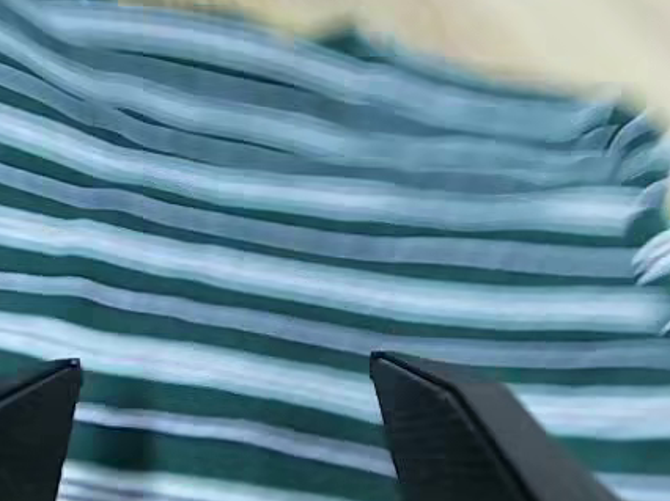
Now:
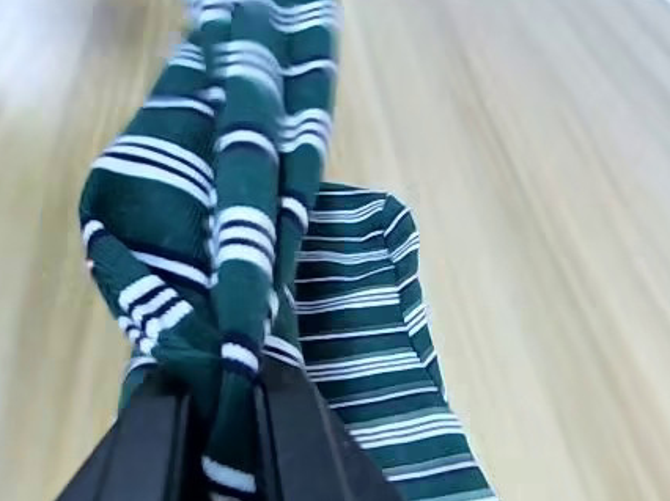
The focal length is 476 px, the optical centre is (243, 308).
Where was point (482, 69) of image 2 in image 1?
out of view
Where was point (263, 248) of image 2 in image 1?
moved
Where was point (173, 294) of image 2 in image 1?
moved
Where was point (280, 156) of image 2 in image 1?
moved
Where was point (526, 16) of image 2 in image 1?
out of view
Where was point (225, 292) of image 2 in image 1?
moved
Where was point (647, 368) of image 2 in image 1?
out of view
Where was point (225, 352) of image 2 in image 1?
moved
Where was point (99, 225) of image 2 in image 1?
moved
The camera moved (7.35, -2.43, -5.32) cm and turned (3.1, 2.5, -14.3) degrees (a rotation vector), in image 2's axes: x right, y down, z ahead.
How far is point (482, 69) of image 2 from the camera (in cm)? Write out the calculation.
Match in image 1: out of view, so can't triangulate
Estimated depth: about 42.2 cm
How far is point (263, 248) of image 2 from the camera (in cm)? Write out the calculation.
Match in image 1: it moved, so can't triangulate
Estimated depth: about 9.7 cm
